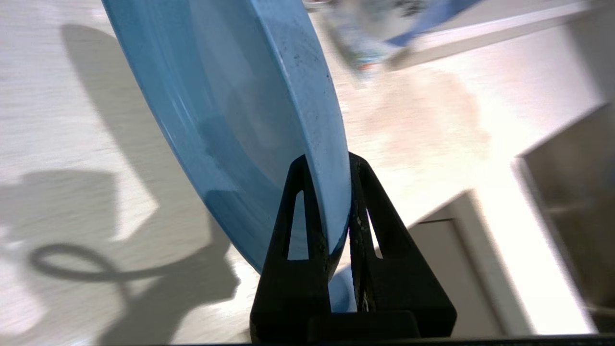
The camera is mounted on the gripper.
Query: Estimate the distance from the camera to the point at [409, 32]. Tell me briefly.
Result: Looks like 270 millimeters.
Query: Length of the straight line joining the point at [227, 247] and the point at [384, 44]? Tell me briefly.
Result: Around 231 millimeters, point to point.
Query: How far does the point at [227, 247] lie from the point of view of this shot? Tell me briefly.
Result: 255 millimeters from the camera.
